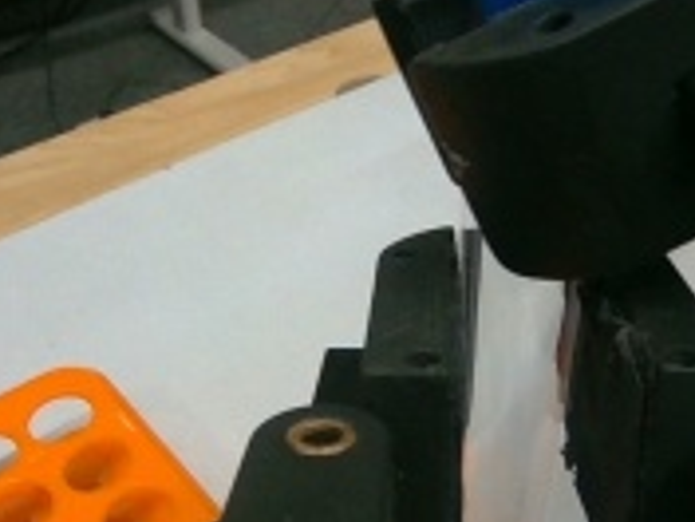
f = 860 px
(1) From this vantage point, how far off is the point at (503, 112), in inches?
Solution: 2.6 in
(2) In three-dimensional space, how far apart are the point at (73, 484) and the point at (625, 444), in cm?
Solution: 19.7 cm
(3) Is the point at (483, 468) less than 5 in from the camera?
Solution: Yes
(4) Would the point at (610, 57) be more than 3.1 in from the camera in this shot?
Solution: No
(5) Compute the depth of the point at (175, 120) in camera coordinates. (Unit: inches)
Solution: 20.3 in
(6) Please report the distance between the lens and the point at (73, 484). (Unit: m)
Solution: 0.241 m
